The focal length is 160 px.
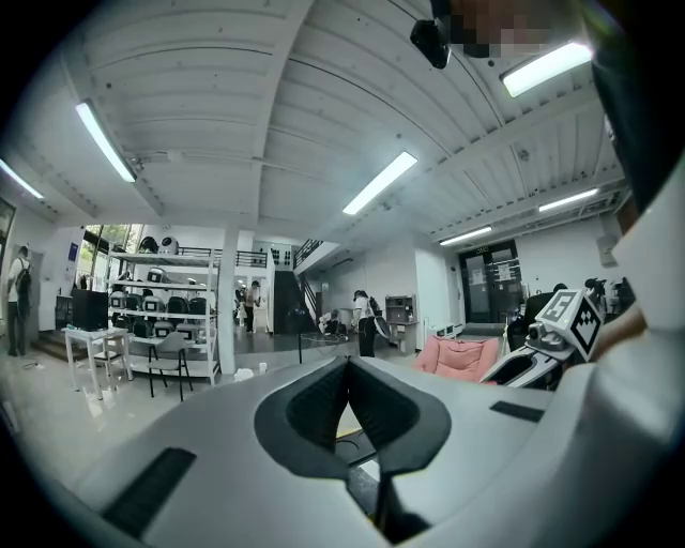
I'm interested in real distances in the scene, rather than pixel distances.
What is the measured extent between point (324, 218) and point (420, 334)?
3.383 meters

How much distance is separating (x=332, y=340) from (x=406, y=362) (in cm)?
180.4

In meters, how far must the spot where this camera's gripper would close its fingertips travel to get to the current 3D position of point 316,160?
2.284

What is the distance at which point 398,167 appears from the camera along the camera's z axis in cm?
142.7

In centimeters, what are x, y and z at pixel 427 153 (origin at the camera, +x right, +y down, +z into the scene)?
(102.0, -153.1, 161.9)

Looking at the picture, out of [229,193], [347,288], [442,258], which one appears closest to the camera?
[229,193]

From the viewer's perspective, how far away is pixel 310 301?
5.547 meters

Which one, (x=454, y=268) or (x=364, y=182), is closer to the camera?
(x=364, y=182)

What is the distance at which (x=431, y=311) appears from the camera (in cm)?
371.8

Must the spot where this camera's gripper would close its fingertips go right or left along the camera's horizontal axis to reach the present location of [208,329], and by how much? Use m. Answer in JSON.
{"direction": "left", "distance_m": 1.987}

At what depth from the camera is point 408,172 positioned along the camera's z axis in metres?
1.995

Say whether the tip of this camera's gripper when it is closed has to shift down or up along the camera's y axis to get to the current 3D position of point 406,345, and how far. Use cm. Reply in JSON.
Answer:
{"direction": "down", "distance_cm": 156.5}

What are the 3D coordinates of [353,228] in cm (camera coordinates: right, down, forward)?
(18.1, -110.5, 370.0)

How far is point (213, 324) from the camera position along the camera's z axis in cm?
242.4

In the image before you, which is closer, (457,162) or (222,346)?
(457,162)

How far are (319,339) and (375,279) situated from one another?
226.1 cm

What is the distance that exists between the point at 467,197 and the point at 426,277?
81.24 inches

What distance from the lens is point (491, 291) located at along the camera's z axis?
4.085 meters

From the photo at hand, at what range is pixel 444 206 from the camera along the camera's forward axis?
274.9 centimetres

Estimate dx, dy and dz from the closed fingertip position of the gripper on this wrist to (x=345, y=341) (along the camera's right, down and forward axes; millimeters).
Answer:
(-29, 1557, 3643)

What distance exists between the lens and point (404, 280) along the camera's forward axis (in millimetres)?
3899

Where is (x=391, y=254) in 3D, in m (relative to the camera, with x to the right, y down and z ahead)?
(1.210, -0.574, 4.229)

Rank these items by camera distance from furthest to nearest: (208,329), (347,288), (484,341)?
(347,288)
(208,329)
(484,341)

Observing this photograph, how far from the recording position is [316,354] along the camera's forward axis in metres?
3.198

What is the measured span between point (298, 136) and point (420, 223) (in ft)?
10.066

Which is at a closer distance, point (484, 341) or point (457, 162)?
point (484, 341)

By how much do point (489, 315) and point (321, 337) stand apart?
17.238ft
